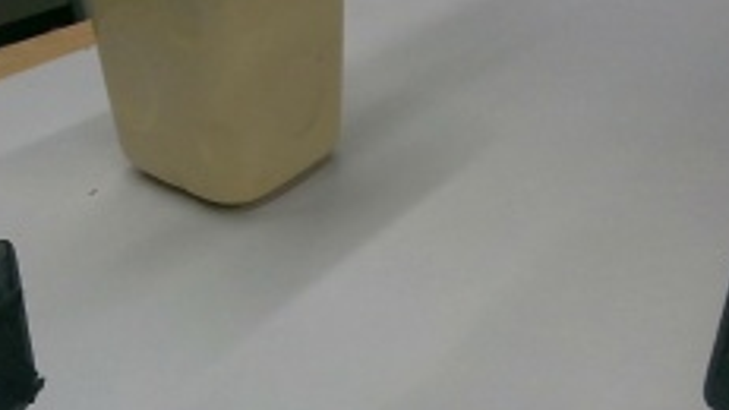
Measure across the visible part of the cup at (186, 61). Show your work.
Real size ~ 9.7 cm
Edge pixels: (99, 61), (342, 61)
Size in the image = 342 - 99 = 243 px
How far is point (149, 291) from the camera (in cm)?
24.8
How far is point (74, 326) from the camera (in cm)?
23.4
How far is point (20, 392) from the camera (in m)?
0.085
